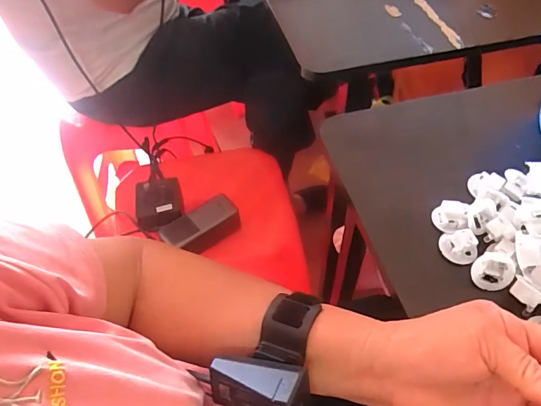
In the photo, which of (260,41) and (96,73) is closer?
(96,73)

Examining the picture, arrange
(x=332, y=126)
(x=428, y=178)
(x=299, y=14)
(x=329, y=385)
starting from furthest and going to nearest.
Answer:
(x=299, y=14), (x=332, y=126), (x=428, y=178), (x=329, y=385)

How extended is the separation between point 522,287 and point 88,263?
1.090 feet

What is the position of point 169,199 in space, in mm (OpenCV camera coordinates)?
(-168, -5, 715)

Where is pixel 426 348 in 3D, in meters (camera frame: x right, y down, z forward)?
(0.097, 0.090, 0.256)

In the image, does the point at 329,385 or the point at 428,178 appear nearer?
the point at 329,385

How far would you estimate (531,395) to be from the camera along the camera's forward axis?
0.23 metres

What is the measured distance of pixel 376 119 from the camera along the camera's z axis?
454 millimetres

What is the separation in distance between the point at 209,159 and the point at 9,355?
67.9 cm

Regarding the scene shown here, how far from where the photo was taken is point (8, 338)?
0.20 metres

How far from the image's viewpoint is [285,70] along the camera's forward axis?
95.8cm

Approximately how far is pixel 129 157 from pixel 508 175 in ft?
4.09

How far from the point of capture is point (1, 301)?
21.8 cm

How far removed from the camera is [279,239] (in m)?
0.70

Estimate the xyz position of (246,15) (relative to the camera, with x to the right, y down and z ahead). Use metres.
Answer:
(-0.048, -0.376, 0.864)

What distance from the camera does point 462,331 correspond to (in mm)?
255

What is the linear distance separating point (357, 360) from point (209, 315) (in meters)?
0.12

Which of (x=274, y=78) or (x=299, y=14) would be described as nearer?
(x=299, y=14)

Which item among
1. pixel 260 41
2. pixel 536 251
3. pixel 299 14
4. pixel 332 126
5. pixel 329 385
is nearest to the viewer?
pixel 329 385

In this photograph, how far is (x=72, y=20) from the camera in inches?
27.87

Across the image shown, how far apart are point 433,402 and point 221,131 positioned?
4.190ft

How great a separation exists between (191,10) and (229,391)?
0.85 meters

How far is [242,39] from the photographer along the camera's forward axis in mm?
911
